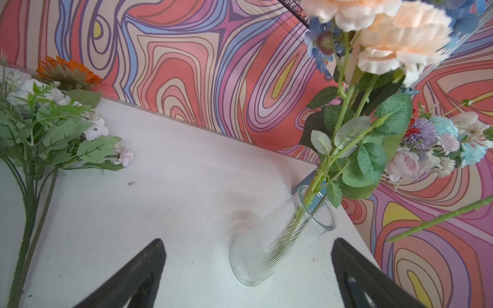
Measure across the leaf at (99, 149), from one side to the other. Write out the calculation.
Real size ≈ 4.3 cm
Edges: (99, 137), (99, 163)
Size in pixels = 163 − 137 = 26 px
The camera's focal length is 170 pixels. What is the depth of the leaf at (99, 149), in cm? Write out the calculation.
Distance from the camera = focal length × real size ÷ size in pixels = 170 × 4.3 ÷ 26 = 28.1 cm
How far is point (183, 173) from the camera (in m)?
0.409
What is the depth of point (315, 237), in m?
0.240
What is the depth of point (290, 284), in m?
0.366
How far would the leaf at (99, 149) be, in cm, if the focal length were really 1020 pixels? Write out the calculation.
Distance from the camera = focal length × real size ÷ size in pixels = 1020 × 4.3 ÷ 26 = 168.7 cm
